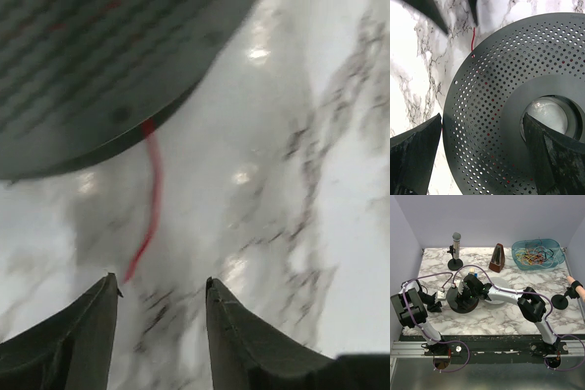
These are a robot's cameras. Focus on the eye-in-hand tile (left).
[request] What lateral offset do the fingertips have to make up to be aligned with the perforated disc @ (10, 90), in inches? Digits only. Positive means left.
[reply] 1.3
